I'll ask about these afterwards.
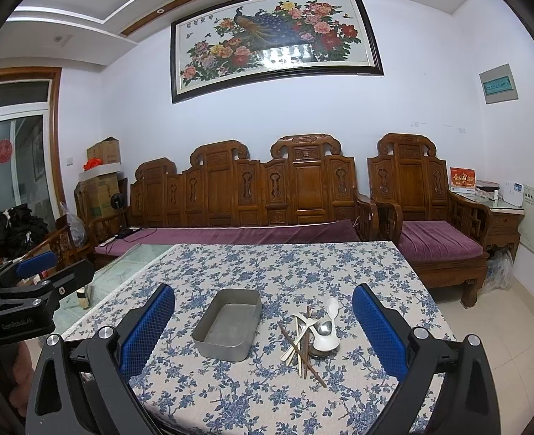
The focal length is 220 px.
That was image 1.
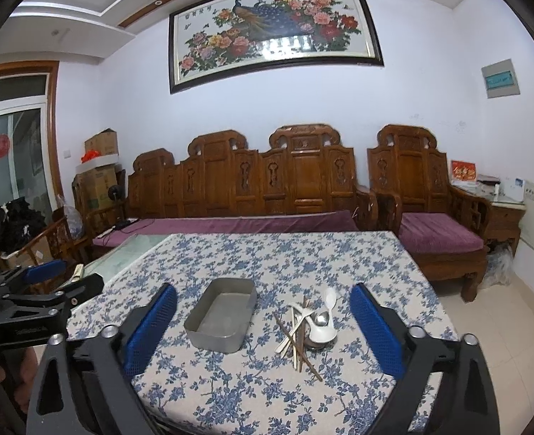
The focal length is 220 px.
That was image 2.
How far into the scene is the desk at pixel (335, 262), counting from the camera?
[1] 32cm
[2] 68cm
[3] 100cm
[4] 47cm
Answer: [2] 68cm
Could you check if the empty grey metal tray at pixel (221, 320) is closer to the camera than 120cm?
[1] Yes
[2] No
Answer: [1] Yes
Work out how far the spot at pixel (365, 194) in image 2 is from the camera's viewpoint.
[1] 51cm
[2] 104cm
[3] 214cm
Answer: [2] 104cm
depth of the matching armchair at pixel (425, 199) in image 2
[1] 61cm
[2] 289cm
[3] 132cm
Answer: [3] 132cm
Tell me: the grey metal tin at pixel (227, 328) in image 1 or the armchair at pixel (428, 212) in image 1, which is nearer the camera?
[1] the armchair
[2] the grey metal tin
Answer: [2] the grey metal tin
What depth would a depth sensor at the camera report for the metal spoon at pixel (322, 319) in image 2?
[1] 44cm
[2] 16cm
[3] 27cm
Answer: [1] 44cm
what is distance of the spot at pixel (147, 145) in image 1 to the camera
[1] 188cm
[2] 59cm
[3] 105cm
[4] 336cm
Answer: [1] 188cm
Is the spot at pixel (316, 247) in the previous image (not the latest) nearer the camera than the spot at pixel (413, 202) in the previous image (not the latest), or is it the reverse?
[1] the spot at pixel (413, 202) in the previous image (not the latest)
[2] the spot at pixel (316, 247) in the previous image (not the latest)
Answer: [2] the spot at pixel (316, 247) in the previous image (not the latest)
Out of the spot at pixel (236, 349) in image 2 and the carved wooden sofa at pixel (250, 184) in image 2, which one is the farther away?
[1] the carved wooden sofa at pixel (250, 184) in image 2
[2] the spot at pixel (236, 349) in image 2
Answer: [1] the carved wooden sofa at pixel (250, 184) in image 2
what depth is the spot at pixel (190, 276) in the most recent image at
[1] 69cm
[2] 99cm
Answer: [1] 69cm
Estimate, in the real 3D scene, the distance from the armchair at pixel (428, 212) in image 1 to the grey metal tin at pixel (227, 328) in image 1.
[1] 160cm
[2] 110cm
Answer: [1] 160cm
